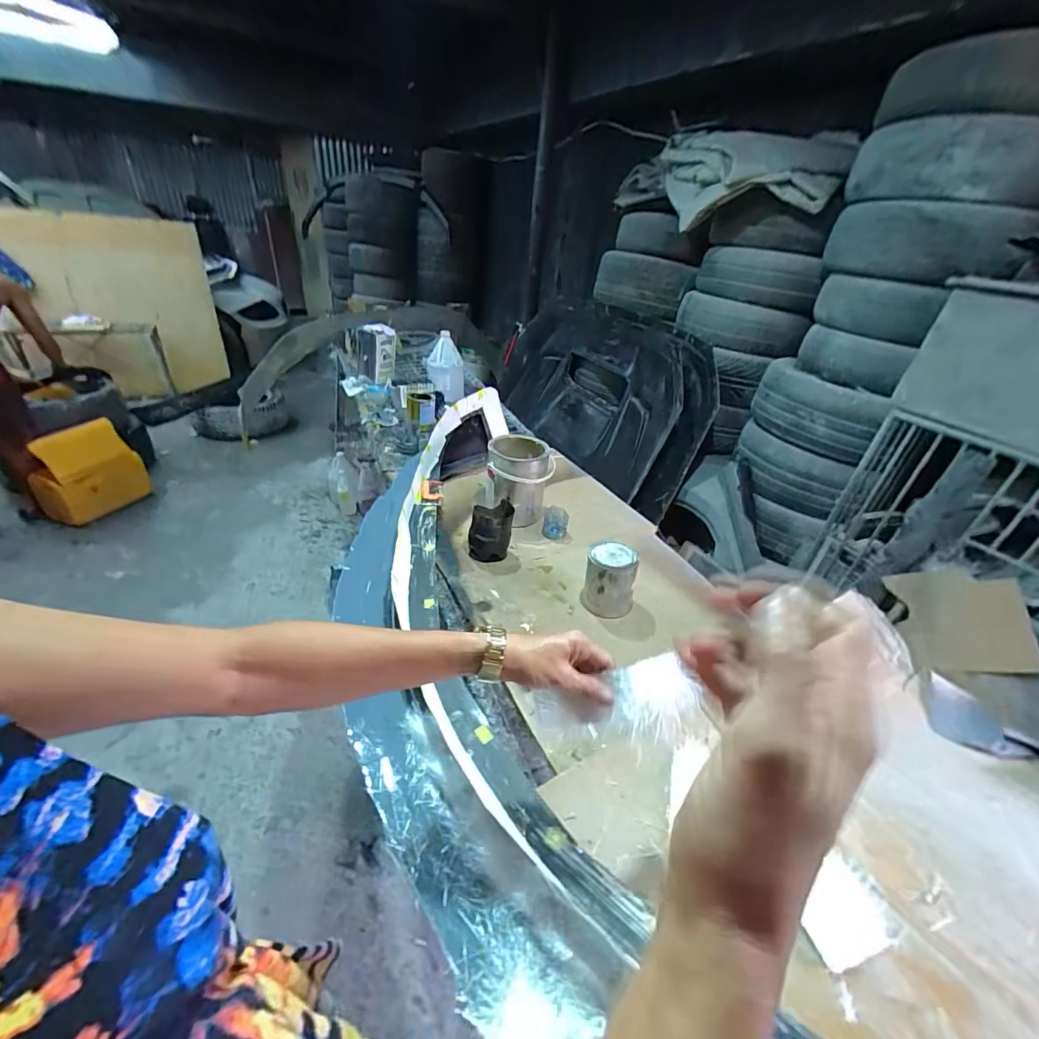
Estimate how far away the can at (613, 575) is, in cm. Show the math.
Endpoints: (609, 541), (609, 619)
Actual span ≈ 16.7 cm
Apparent span = 619 - 541 = 78 px
Focal length ≈ 450 px
Distance from the camera = focal length · actual span / apparent span = 450 · 16.7 / 78 = 96.3 cm
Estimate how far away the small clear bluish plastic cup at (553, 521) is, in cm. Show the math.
Endpoints: (554, 505), (554, 541)
Actual span ≈ 9.6 cm
Apparent span = 541 - 505 = 36 px
Distance from the camera = focal length · actual span / apparent span = 450 · 9.6 / 36 = 120.0 cm
